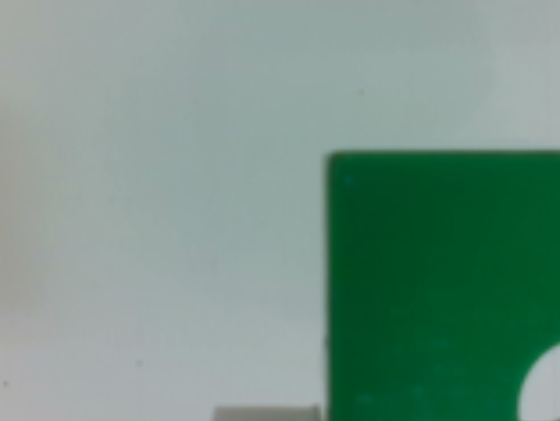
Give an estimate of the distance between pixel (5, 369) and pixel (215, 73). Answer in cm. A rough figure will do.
9 centimeters
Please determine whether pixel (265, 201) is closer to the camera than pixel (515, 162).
nope
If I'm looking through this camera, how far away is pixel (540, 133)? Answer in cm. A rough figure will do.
26 centimeters
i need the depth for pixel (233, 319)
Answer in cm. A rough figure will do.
26 centimeters
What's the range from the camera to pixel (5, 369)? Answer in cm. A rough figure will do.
26 centimeters
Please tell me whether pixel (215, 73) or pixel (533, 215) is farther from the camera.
pixel (215, 73)
